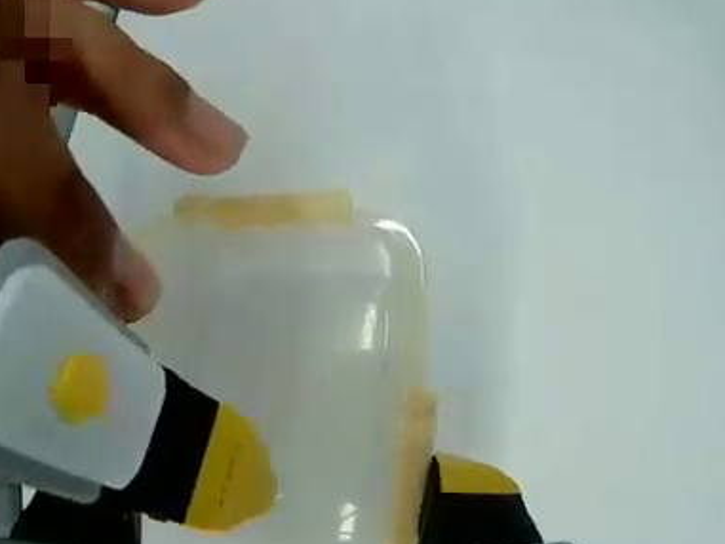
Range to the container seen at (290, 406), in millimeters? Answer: The depth is 184 mm.
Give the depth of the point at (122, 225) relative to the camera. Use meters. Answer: 0.216 m, roughly.
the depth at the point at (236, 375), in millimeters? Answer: About 189 mm.
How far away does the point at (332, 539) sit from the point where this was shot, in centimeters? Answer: Around 16.6 cm.
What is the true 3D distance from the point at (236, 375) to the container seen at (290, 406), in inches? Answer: Straight line: 1.2 in.
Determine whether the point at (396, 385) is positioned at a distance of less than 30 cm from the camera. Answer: yes
